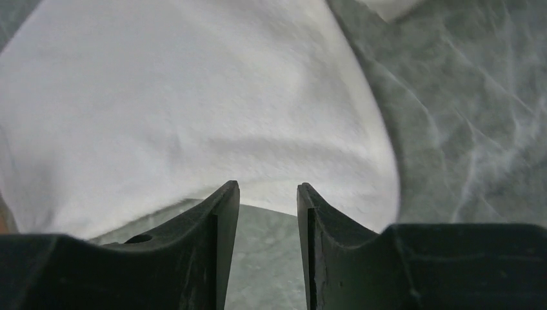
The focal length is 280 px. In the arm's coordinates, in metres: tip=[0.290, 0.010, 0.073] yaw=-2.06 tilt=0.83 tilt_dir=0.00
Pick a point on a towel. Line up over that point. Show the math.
Towel: pixel (171, 97)
Going straight down, the gripper lands at: (312, 165)
Gap right in the image ≈ -0.137 m
Gap up in the image ≈ 0.053 m
Image right, in the arm's axes = (cos(yaw), sin(yaw)) = (cos(-2.06), sin(-2.06)) = (-0.470, -0.883)
Image up, in the arm's axes = (-sin(yaw), cos(yaw)) = (0.883, -0.470)
Move = gap right × image right + gap up × image up = -0.137 × (-0.470, -0.883) + 0.053 × (0.883, -0.470) = (0.111, 0.096) m
New position = tip + move = (0.290, 0.010) + (0.111, 0.096) = (0.401, 0.106) m
Distance to move = √(0.111² + 0.096²) = 0.147 m
Lined up already (within 0.02 m)? 0.147 ≥ 0.02, so no
